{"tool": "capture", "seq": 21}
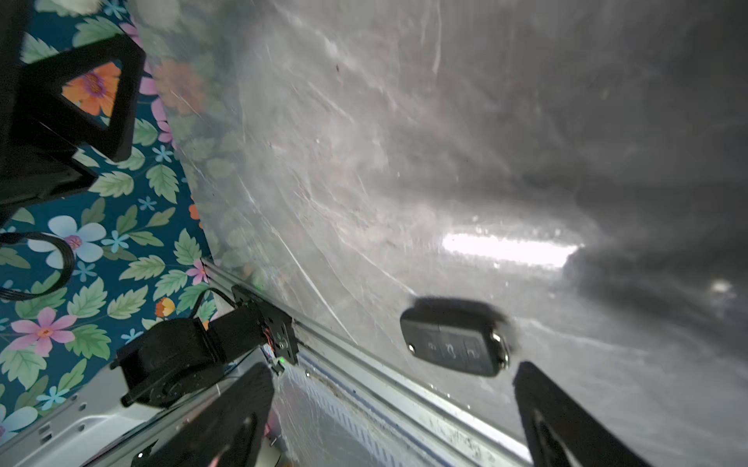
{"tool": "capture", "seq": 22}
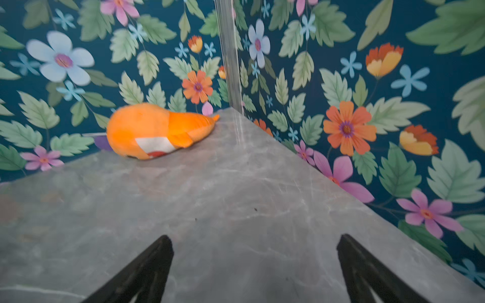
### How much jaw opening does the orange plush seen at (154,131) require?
9.0 centimetres

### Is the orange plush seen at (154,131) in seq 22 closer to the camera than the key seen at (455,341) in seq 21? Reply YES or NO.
NO

